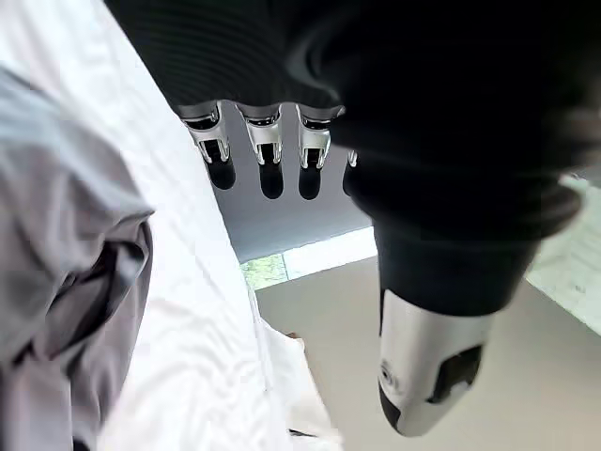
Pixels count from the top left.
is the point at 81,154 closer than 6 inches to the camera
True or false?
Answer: False.
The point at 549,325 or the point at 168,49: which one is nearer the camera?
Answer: The point at 168,49.
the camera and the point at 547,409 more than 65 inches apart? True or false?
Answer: False.
